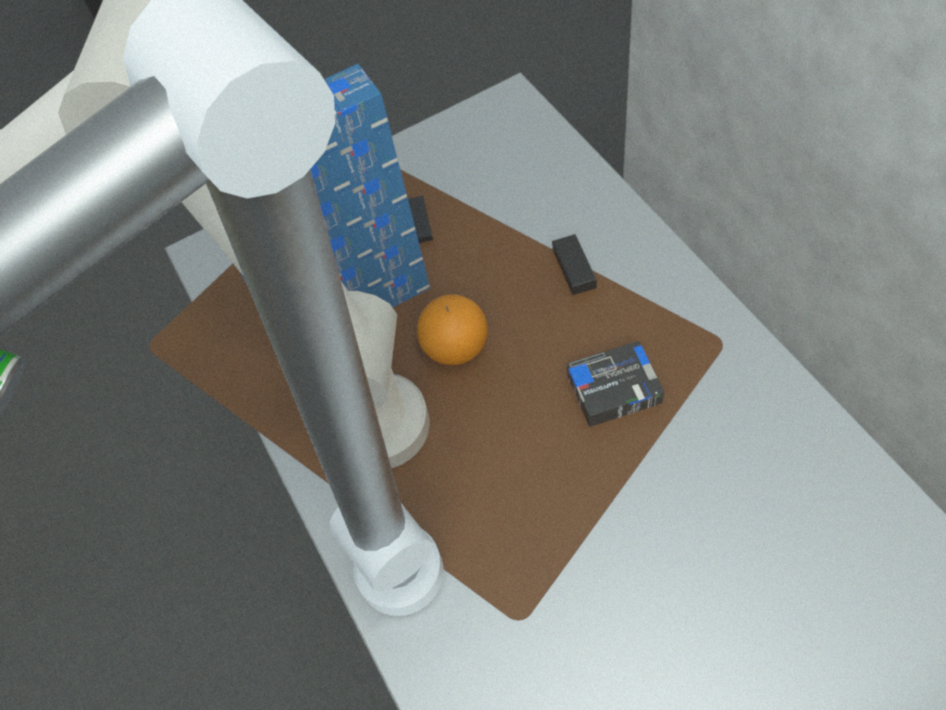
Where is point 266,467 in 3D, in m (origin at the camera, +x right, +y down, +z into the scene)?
(-0.470, 0.255, 2.024)

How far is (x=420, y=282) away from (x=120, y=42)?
576mm

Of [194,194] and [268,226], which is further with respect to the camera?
[194,194]

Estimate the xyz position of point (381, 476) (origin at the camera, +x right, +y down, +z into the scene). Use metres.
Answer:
(-0.072, 0.096, 0.707)

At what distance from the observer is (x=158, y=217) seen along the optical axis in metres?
0.418

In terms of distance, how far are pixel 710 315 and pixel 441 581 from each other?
17.57 inches

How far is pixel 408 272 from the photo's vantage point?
1081 mm

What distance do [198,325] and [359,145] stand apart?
38.1cm

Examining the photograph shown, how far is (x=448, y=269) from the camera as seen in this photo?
1.140m

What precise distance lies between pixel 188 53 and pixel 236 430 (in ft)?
5.848

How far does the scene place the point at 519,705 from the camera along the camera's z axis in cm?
85.6

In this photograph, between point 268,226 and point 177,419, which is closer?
point 268,226

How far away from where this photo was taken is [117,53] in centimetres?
55.8

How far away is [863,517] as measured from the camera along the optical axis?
915 millimetres

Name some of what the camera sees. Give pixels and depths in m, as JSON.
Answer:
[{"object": "box", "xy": [615, 383], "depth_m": 0.995}]

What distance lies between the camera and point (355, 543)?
807 mm

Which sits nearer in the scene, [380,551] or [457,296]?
[380,551]

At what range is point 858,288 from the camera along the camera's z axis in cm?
120.2
